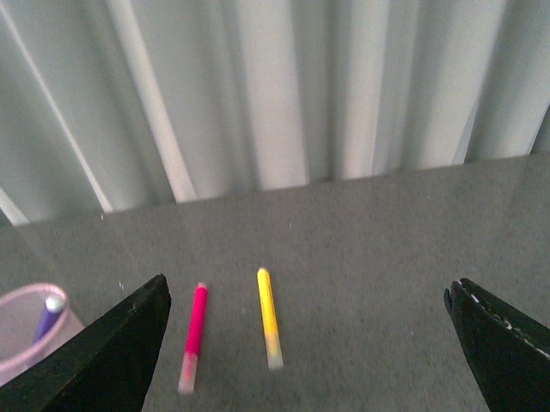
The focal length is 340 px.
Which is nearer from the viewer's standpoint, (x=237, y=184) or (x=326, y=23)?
(x=326, y=23)

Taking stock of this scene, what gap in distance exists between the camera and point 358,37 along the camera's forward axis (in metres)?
0.500

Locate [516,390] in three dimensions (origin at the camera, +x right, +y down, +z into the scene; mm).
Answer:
(53, 39, 74)

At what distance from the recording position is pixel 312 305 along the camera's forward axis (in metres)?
0.421

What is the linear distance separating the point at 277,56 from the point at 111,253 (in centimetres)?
39.4

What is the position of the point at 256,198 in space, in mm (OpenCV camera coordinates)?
(-34, -21, 621)

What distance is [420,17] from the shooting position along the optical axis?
1.680ft

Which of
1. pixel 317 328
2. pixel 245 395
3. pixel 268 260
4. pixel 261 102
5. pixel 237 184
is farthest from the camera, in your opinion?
pixel 237 184

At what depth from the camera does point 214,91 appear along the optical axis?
541mm

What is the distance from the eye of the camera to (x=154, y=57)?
0.470 m

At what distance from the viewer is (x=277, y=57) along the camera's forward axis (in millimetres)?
499

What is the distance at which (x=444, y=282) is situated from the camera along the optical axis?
1.412 feet

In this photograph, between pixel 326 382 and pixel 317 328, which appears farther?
pixel 317 328

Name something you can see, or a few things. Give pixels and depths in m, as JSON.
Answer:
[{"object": "yellow marker", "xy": [269, 315], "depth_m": 0.400}, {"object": "pink pen", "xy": [193, 330], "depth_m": 0.397}, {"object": "cup", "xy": [29, 330], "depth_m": 0.348}]

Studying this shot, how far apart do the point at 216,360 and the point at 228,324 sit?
0.147 feet

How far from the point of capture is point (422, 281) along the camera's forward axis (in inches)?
17.11

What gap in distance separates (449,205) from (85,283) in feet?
1.876

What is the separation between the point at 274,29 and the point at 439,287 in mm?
409
